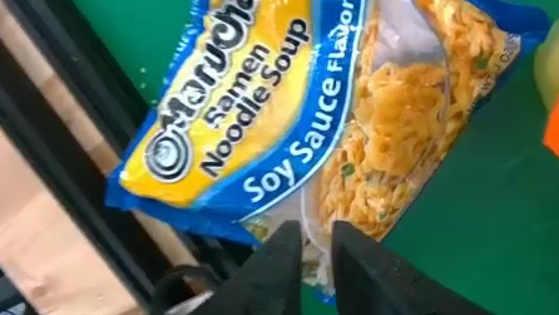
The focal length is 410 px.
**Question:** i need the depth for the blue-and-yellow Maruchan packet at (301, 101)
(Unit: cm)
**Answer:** 14.7

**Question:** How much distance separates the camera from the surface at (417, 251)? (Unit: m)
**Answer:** 0.183

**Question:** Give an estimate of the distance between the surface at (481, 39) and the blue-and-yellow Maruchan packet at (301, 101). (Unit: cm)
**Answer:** 6.2

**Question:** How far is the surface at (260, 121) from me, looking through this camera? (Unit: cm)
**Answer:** 15.0

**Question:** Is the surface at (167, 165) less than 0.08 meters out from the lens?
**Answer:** no

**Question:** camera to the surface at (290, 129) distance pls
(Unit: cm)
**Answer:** 14.8

